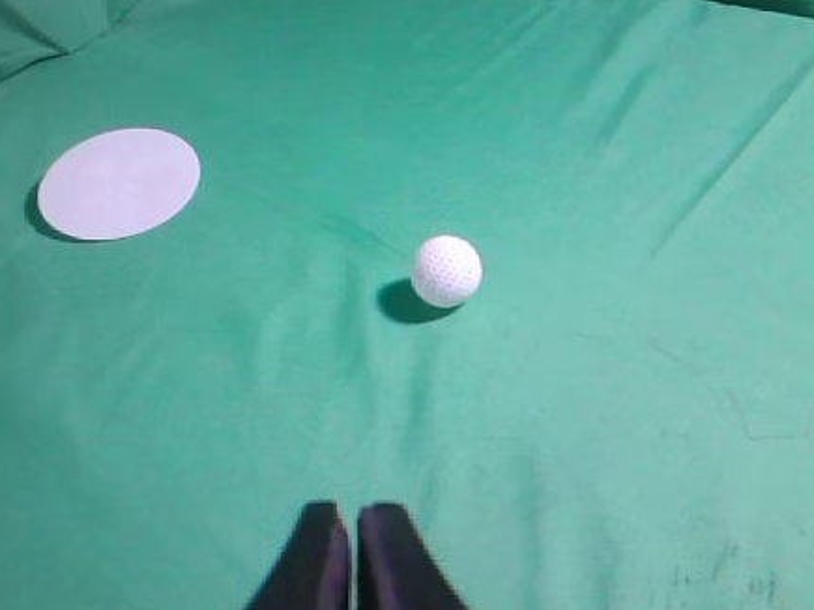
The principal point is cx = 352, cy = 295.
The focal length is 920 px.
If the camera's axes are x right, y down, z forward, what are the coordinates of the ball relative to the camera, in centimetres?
[5.2, -1.4, 51.1]

